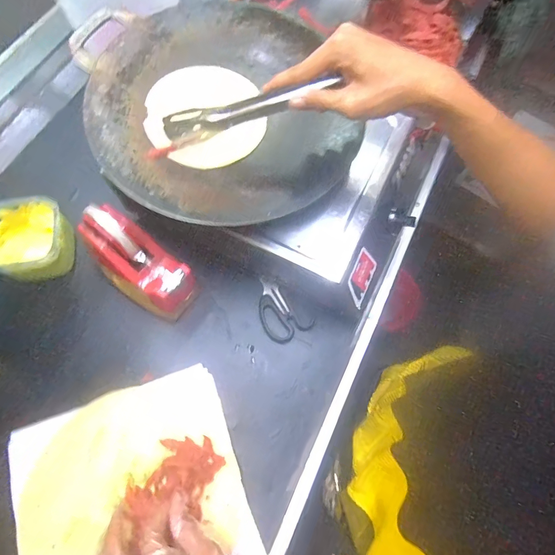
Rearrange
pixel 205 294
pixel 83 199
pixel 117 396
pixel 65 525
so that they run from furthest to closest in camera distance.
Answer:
pixel 83 199 → pixel 205 294 → pixel 117 396 → pixel 65 525

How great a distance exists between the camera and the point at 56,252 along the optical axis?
1.649 feet

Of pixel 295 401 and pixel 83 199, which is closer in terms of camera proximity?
pixel 295 401

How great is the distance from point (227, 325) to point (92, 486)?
248 mm

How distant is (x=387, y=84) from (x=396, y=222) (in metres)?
0.19

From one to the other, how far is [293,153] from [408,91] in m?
0.15

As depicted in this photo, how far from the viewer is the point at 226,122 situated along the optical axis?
16.64 inches

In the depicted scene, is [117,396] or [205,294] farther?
[205,294]

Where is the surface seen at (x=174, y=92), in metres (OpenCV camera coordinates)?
(-0.131, -0.236, 0.473)

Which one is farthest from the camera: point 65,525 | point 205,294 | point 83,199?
point 83,199

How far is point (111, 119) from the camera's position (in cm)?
44.6

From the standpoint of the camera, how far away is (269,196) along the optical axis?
1.489ft

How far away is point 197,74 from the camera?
19.11 inches

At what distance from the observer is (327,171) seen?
0.46 m

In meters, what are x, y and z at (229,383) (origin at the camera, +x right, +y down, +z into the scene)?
(-0.065, 0.145, 0.511)

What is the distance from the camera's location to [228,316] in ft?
1.77

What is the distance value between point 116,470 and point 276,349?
246 mm

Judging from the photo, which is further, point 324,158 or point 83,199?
point 83,199

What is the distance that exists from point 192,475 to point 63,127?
564 mm

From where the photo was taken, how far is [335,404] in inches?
19.89

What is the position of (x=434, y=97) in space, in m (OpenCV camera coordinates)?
(0.151, -0.174, 0.358)

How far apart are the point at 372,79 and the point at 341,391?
14.84 inches

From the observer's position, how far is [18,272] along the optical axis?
0.51m
